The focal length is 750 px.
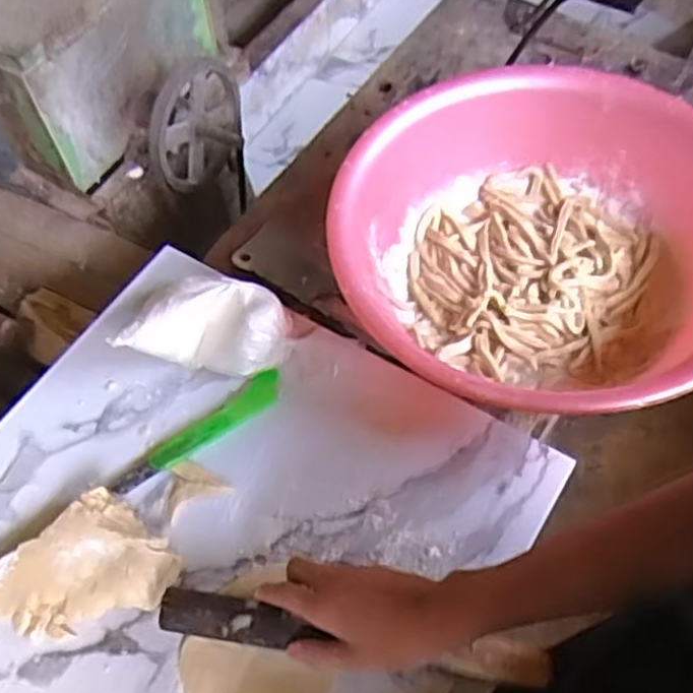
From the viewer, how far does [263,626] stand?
58.1 centimetres

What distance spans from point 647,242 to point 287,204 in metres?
0.423

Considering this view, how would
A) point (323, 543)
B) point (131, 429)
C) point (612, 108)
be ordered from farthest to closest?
point (612, 108) → point (131, 429) → point (323, 543)

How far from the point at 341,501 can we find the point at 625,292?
1.228 ft

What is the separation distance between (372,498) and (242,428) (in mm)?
146

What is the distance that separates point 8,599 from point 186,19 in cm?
92.6

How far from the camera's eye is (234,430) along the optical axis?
72.5 cm

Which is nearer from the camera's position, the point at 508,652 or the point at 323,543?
the point at 508,652

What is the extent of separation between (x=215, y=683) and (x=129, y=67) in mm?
916

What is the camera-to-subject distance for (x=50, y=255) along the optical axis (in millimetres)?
1185

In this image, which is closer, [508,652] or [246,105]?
[508,652]

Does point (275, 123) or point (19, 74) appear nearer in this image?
point (19, 74)

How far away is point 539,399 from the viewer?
2.005 feet

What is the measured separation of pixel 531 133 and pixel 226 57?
67.8 cm

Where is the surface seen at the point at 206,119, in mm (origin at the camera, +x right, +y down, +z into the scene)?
(-215, -350, 1176)

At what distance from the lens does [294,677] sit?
586 millimetres

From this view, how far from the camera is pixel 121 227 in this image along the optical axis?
4.028 feet

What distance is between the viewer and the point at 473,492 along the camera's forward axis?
0.677 m

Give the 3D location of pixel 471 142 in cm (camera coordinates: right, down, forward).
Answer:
(14.7, -23.8, 87.6)

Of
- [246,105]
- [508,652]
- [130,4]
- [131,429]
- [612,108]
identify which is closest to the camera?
[508,652]

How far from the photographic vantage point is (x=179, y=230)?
4.177 feet

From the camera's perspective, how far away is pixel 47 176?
1.164 metres

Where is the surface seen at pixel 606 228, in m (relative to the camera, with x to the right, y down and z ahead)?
(0.297, -0.135, 0.849)
